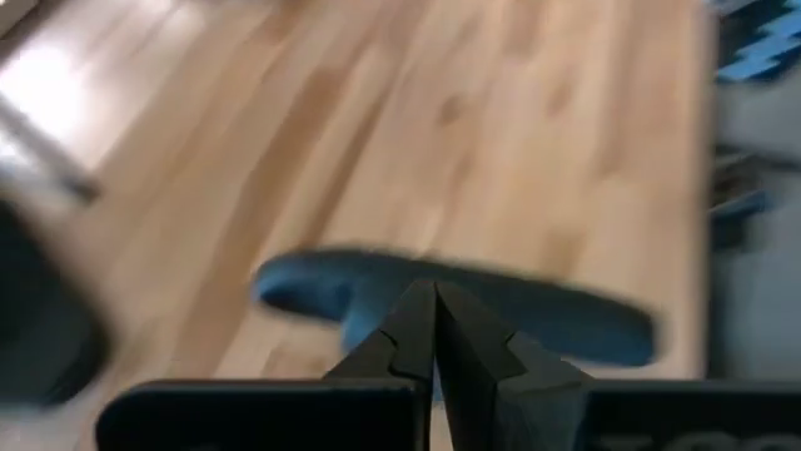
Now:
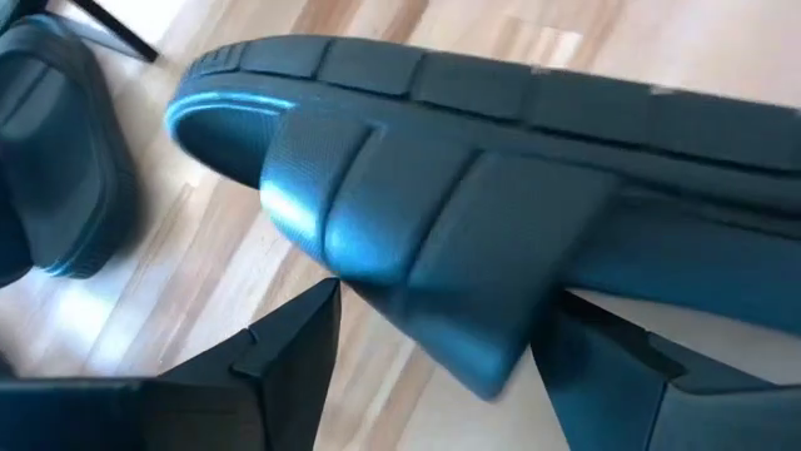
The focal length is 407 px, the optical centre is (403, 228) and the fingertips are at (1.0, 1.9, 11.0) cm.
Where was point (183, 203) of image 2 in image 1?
[152, 331]
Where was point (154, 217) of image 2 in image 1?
[121, 346]
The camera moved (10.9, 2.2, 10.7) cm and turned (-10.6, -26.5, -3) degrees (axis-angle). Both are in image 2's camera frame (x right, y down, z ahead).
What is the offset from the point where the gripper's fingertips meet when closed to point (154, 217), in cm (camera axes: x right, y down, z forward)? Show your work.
In image 1: (121, 346)
Lens distortion: small
With the camera's turn undone = (121, 346) rotated by (10.6, 26.5, 3) degrees = (346, 246)
Disparity in x = 346 − 154 = 192 px
Pixels from centre = 346 − 403 = -57 px
Depth = (focal length × move right − pixels from centre × move ahead) / disparity = (407 × 10.9 − (-57) × 10.7) / 192 = (4436.3 − (-609.9)) / 192 = 5046.2 / 192 = 26.3 cm
Right of the camera ≈ -16.3 cm
Down from the camera ≈ -0.7 cm
Offset = (right, down, depth) − fingertips = (-16.3, -0.7, 26.3) − (1.0, 1.9, 11.0) = (-17.3, -2.6, 15.3) cm
Between the fingers? no
